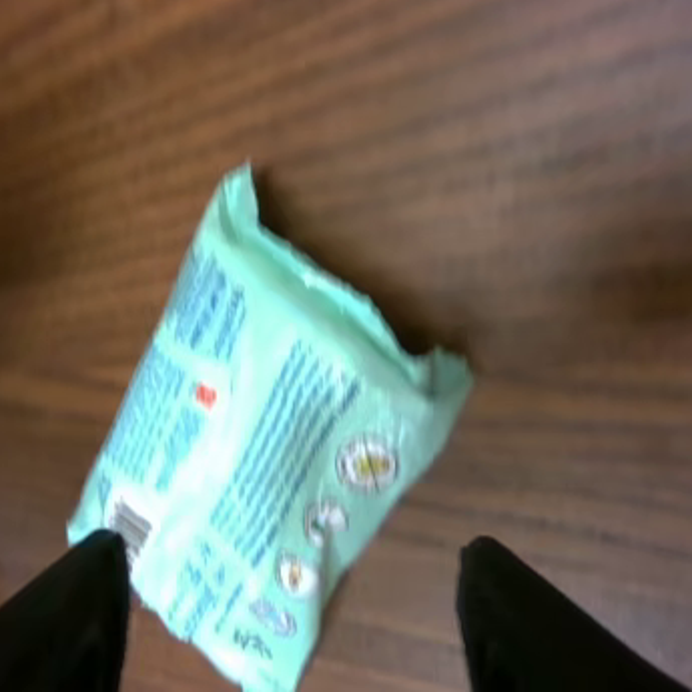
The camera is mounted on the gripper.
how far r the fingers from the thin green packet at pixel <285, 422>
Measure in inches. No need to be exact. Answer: Approximately 2 inches
